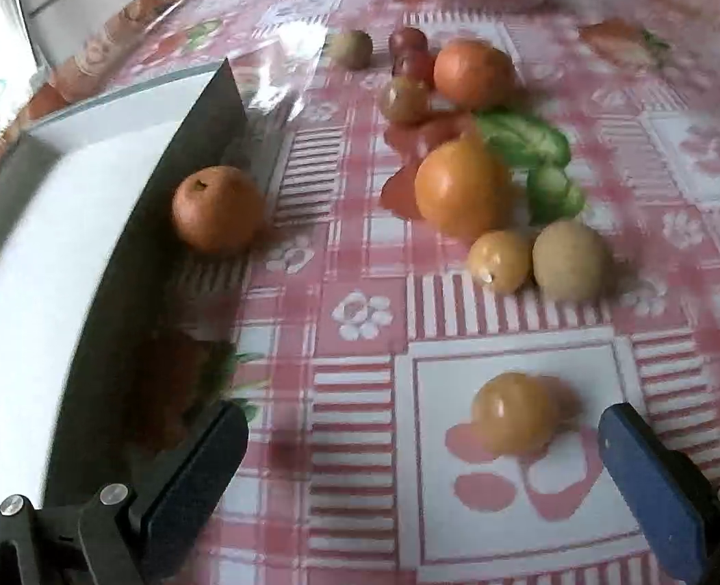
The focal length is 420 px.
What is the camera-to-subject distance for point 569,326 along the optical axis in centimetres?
12.4

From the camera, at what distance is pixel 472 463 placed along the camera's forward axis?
0.359 feet

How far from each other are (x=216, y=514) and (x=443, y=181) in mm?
130

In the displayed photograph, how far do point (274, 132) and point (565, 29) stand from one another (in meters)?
0.217

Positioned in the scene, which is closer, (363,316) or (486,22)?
(363,316)

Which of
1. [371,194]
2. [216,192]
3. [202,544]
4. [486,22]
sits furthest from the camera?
[486,22]

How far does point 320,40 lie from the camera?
0.884ft

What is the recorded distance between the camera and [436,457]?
0.370 ft

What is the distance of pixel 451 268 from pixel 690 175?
5.02 inches

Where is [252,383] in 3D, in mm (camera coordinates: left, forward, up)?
(37, 136, -30)

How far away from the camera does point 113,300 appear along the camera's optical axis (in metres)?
0.137

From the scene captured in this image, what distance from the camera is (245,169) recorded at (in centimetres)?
19.7

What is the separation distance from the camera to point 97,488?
11.5cm

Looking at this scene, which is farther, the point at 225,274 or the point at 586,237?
the point at 225,274

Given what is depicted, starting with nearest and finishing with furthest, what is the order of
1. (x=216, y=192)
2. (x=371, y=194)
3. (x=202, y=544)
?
(x=202, y=544) → (x=216, y=192) → (x=371, y=194)

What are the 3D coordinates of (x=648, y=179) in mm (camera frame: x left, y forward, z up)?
(-125, 149, 50)

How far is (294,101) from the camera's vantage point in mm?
224

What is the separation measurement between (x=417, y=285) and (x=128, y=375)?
11.5cm

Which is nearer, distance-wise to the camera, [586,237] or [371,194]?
[586,237]

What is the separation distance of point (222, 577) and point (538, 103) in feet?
0.795

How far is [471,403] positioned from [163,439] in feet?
0.344

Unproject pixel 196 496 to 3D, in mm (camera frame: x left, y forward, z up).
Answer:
(39, 83, -46)

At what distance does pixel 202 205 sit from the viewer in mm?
146
